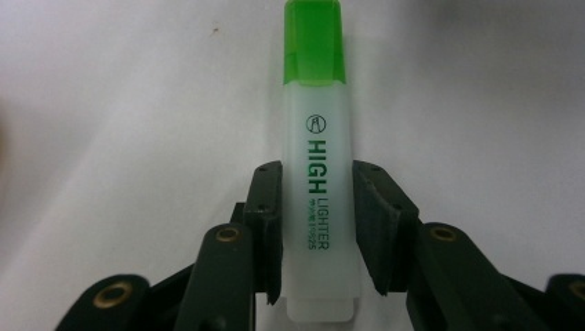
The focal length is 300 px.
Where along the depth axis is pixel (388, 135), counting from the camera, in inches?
5.1 inches or so.

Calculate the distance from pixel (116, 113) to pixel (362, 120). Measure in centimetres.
I get 11.8 centimetres.

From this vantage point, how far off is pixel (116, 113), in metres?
0.146 metres.

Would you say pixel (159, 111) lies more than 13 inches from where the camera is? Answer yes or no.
no

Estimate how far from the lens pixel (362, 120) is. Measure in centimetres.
Looks like 13.3 centimetres.

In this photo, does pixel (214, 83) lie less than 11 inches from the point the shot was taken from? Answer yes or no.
yes

